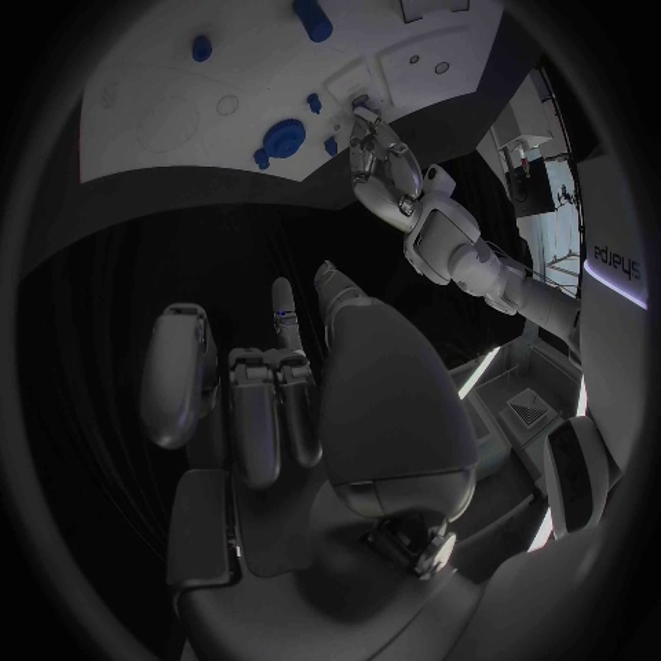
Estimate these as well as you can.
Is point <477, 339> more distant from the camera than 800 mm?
Yep.
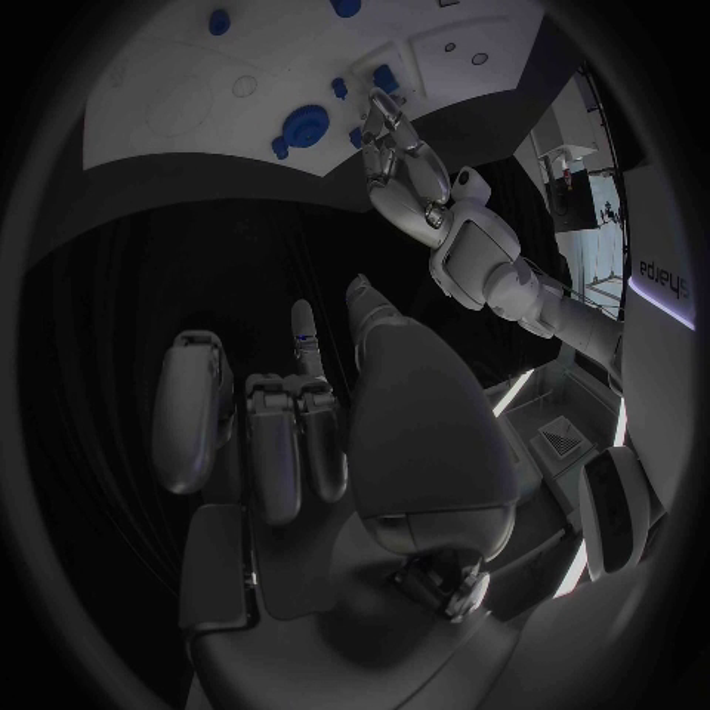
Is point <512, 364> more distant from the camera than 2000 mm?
Nope.
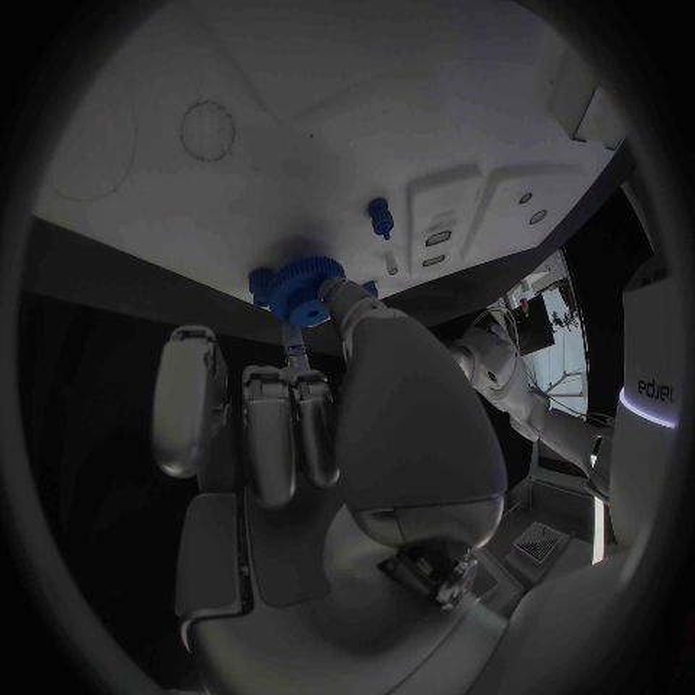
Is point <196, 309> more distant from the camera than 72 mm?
Yep.
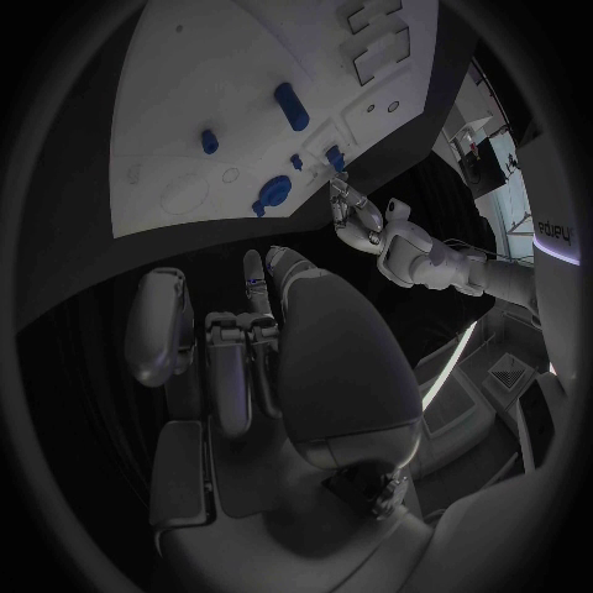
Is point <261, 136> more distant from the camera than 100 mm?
Yep.
